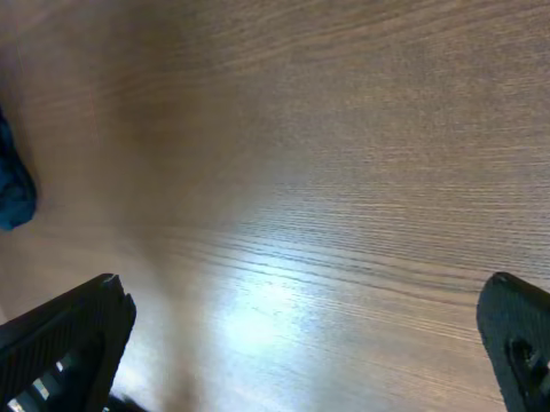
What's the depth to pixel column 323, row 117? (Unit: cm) 25.4 cm
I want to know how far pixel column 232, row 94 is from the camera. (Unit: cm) 29.6 cm
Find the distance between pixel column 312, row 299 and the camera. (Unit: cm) 31.9 cm
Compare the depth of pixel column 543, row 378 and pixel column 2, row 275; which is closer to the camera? pixel column 543, row 378
